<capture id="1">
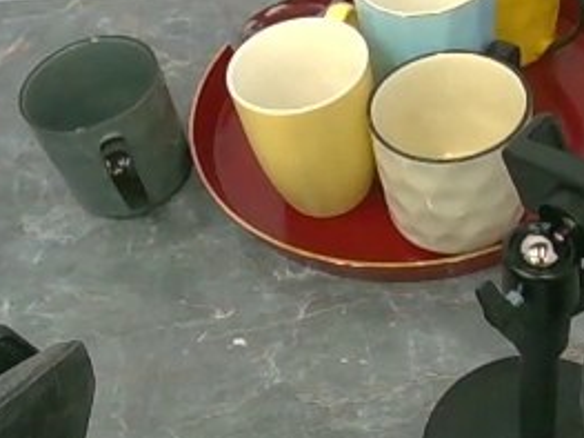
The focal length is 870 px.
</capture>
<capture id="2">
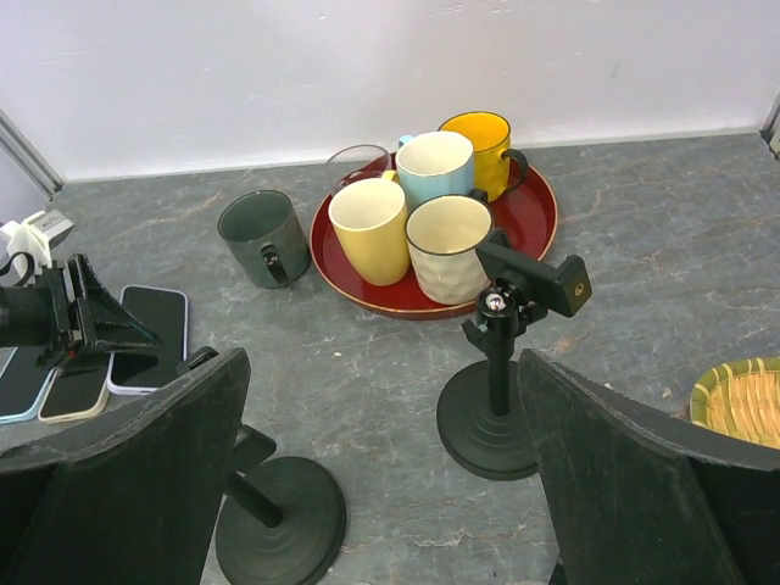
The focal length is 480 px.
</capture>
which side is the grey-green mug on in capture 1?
left
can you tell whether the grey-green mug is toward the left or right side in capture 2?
left
